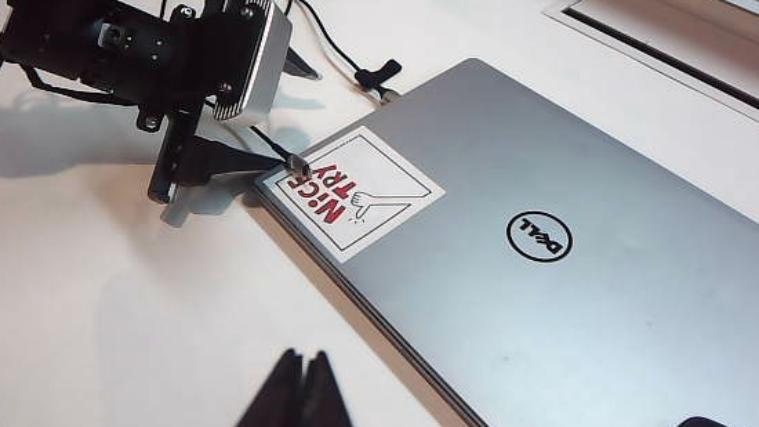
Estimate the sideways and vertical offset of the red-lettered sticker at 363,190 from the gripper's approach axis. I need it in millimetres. 1 millimeter right, 176 millimeters down
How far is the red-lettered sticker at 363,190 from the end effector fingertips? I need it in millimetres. ~335 millimeters
